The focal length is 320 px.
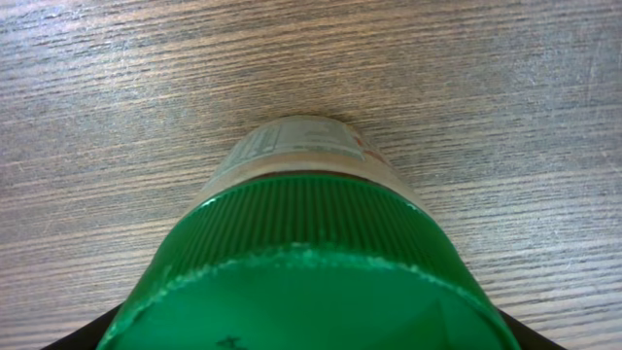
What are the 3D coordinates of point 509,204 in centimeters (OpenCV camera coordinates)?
(8.2, 1.2, 12.8)

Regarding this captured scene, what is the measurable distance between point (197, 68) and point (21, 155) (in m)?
0.077

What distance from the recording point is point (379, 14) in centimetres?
10.2

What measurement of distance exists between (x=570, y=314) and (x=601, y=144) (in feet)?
0.279

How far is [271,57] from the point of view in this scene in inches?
4.20

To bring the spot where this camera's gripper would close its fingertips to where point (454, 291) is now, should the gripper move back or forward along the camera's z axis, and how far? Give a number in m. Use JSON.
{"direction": "back", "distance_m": 0.045}

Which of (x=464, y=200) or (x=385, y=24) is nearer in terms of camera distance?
(x=385, y=24)

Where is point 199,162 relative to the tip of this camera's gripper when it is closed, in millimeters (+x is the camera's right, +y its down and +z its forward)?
(-41, -39, 25)

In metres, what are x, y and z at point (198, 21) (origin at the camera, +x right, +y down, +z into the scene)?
(-0.036, -0.050, 0.103)

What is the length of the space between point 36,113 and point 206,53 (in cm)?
6.7

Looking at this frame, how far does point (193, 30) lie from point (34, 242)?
113 mm

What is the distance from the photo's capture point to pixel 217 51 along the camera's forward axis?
106 mm

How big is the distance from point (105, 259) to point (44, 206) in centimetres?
3.2

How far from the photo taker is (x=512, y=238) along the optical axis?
133 millimetres

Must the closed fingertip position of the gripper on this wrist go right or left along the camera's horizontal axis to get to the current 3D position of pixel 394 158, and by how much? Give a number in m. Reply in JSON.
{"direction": "right", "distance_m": 0.033}

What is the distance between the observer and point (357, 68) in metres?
0.108

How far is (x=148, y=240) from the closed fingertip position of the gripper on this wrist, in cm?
7.7

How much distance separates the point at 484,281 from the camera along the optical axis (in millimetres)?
141

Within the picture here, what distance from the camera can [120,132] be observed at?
0.379 feet

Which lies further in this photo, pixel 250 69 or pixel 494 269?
pixel 494 269

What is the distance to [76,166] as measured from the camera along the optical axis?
12.0 centimetres

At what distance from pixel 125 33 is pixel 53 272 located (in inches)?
4.30

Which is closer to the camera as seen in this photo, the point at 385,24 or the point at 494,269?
the point at 385,24

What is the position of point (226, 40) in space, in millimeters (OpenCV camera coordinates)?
(-27, -45, 105)

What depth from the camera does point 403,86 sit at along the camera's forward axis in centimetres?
11.0
